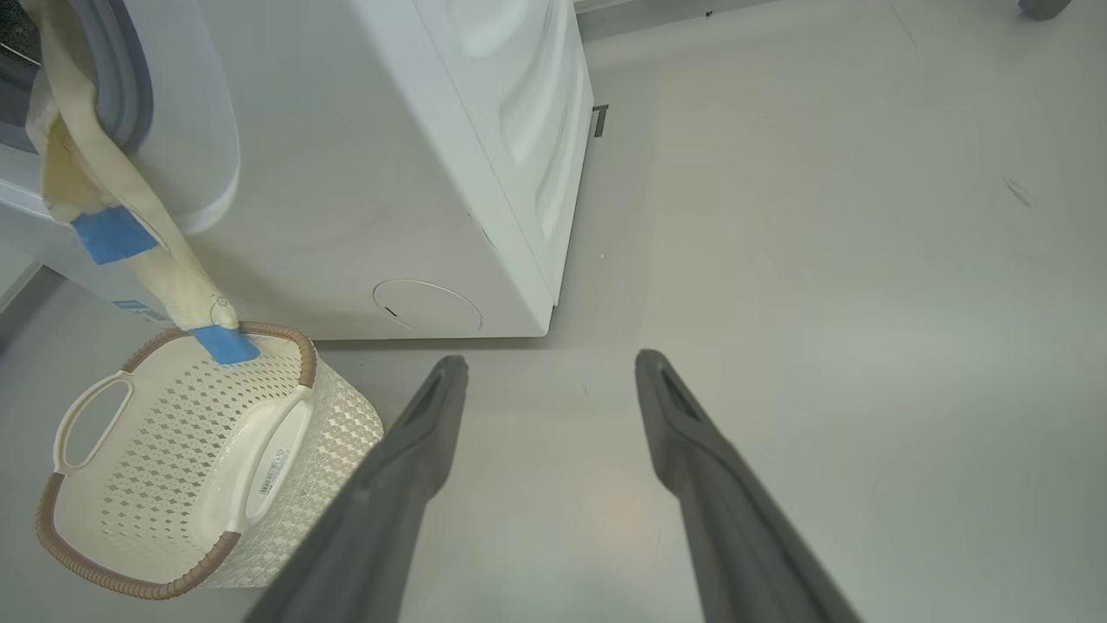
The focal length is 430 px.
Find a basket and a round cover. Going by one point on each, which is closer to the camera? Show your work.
Basket: at (173, 407), depth ≈ 48.8 cm
Round cover: at (427, 305), depth ≈ 42.3 cm
Depths: 42.3 < 48.8
Closer: round cover
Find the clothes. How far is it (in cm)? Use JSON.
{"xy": [131, 251], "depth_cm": 33.9}
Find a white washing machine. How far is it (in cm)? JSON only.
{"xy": [364, 173], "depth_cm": 28.4}
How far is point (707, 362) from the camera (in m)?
0.410
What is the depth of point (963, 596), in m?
0.268
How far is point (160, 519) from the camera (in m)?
0.458
